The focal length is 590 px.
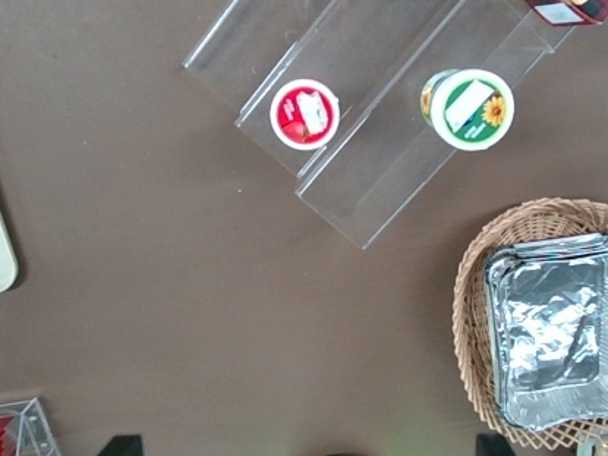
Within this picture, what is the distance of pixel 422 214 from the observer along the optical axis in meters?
0.63

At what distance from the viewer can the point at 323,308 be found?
662mm

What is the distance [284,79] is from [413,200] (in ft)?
0.61

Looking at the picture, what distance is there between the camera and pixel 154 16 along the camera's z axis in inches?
22.65

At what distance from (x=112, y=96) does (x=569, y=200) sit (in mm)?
474

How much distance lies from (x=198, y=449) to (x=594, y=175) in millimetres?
562

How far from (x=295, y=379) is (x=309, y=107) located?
1.234 ft

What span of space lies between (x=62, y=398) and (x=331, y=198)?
0.40 meters

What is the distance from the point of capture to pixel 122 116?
60.4 centimetres

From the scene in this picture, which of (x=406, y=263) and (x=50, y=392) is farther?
(x=50, y=392)

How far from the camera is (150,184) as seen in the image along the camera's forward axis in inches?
24.56

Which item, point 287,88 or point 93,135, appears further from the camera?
point 93,135

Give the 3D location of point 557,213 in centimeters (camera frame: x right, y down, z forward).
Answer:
(27.0, -1.6, 60.1)

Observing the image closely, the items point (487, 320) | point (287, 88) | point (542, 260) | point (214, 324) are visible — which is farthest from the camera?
point (214, 324)

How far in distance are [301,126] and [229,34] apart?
19.7 cm

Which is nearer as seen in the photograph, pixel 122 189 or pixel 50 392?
pixel 122 189

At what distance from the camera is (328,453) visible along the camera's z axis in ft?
2.36

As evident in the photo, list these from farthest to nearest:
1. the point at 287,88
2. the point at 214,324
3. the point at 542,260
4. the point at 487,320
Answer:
the point at 214,324 > the point at 487,320 > the point at 542,260 > the point at 287,88

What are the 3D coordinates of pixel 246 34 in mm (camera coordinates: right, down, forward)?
(-55, -188, 576)

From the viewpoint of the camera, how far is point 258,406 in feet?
2.30

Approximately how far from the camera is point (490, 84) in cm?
39.2

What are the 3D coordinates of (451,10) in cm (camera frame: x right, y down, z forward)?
(13.0, -19.1, 50.8)

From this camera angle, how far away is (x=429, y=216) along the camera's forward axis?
0.63m
